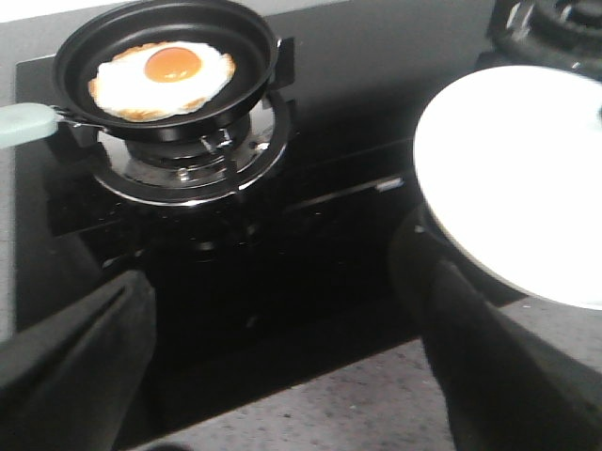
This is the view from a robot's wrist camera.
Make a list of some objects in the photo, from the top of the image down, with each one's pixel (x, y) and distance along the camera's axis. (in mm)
1. black frying pan: [233, 28], 387 mm
2. fried egg: [149, 82], 346 mm
3. black gas stove: [277, 281], 317 mm

